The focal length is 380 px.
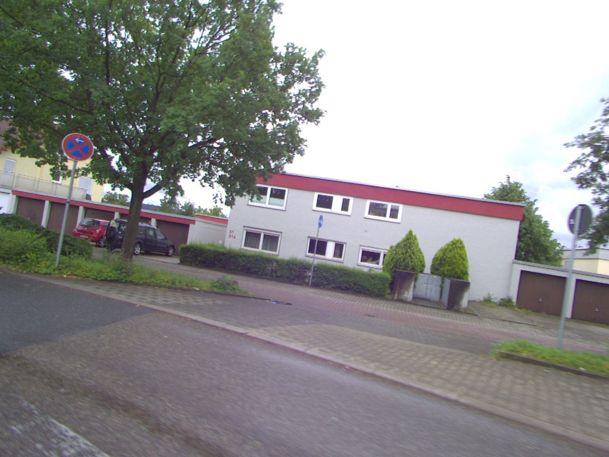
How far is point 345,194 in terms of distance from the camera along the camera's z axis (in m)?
22.1

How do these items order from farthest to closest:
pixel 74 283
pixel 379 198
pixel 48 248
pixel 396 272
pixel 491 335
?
pixel 379 198
pixel 396 272
pixel 491 335
pixel 48 248
pixel 74 283

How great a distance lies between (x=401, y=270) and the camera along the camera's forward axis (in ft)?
54.0

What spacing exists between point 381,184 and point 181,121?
15121 millimetres

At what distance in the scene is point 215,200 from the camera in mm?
16341

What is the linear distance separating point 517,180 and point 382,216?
12.7 meters

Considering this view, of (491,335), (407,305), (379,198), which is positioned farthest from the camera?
(379,198)

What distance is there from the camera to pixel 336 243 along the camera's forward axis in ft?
73.0

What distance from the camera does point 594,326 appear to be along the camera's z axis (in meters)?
17.2

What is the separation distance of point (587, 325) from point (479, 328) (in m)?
9.07

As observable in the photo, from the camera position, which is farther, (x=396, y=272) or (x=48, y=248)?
(x=396, y=272)

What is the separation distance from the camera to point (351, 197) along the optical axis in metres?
22.1

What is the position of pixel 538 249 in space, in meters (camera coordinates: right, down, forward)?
(16.62, 1.42, 25.74)

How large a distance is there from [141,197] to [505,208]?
17.9m

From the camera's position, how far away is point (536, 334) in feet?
43.7

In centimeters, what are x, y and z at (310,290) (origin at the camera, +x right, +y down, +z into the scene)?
(25, 257, 1615)

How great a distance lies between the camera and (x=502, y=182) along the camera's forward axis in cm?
2894

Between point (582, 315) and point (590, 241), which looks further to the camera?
point (582, 315)

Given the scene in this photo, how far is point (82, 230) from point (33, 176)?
51.5ft

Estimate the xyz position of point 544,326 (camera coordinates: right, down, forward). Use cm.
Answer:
(993, 390, 1491)

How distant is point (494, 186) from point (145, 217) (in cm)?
2671

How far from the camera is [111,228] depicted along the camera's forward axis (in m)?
18.6

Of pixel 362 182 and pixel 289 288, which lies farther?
pixel 362 182
